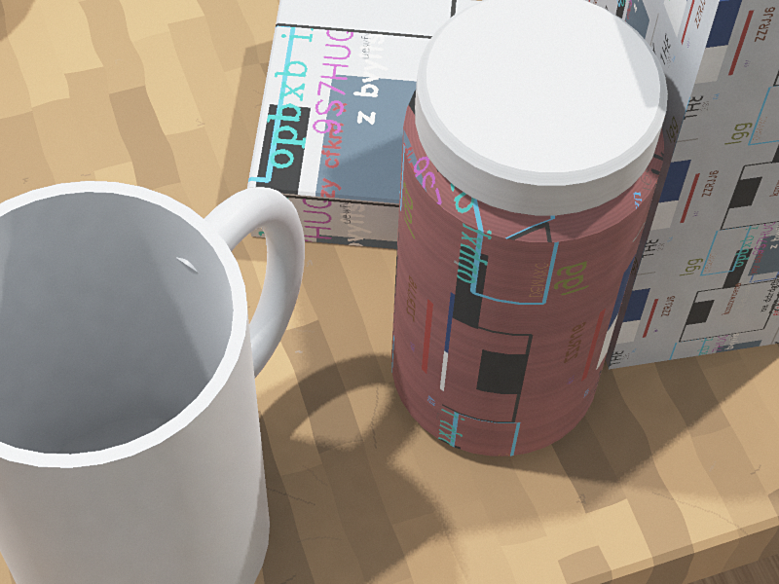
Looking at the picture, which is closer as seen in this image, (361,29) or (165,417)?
(165,417)

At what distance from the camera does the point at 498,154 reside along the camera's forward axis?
323 mm

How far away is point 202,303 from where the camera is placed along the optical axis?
1.193 ft

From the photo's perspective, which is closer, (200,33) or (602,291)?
(602,291)

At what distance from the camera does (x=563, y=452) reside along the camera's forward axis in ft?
1.42

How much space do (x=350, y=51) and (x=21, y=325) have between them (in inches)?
6.24

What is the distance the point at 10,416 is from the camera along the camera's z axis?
38.9 centimetres

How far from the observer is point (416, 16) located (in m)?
0.49

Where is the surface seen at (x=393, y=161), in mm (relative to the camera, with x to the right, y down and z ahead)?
(1, -40, 456)

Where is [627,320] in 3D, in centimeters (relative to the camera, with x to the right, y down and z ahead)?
(6.7, 0.8, 42.5)

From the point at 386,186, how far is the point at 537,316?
0.338 ft

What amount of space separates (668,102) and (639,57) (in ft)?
0.07

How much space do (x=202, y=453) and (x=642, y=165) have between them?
4.53 inches

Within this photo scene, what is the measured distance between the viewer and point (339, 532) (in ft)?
1.37

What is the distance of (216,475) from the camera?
338 mm

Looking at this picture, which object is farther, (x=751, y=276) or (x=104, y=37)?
(x=104, y=37)

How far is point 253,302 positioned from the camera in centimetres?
45.9

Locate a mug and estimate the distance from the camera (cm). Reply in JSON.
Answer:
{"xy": [126, 365], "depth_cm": 40.6}
